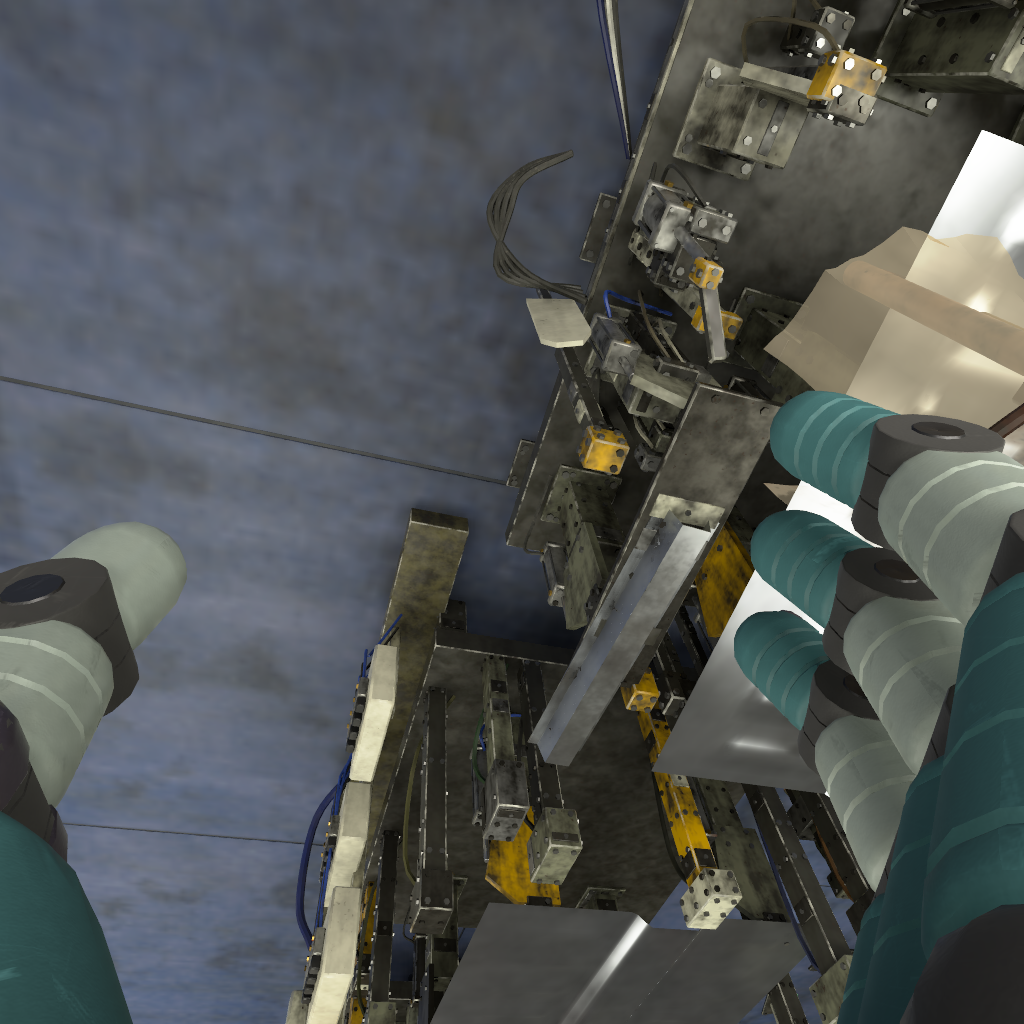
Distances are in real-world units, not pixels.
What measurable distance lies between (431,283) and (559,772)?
1.484 metres

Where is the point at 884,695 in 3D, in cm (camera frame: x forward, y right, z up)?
(14.5, 8.0, -4.0)

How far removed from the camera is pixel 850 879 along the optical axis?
155.7 cm

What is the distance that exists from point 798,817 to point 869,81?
176.5 cm

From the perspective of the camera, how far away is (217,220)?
4.617 ft

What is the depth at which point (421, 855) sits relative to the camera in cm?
144.8

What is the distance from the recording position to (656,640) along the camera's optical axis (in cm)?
117.5

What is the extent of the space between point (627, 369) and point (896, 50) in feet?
2.332

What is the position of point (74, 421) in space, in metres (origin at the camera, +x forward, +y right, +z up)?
(1.616, -1.050, 0.217)

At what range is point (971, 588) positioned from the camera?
0.385 ft

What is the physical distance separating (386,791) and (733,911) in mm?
1912

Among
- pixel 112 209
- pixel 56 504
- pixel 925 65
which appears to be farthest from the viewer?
pixel 56 504

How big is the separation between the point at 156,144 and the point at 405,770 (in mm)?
1702

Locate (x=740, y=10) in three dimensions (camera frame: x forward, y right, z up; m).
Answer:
(1.080, 0.367, 0.805)

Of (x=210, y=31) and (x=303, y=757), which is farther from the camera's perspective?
(x=303, y=757)

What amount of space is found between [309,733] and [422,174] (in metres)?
1.763

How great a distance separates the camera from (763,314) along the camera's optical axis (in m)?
1.289

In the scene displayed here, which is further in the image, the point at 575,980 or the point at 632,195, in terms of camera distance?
the point at 575,980

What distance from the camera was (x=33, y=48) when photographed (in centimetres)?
123.0

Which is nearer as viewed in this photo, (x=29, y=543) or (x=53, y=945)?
(x=53, y=945)

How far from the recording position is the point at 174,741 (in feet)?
7.344

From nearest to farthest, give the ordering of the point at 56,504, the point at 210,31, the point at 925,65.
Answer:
1. the point at 925,65
2. the point at 210,31
3. the point at 56,504

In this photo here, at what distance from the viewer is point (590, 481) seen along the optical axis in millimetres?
1518
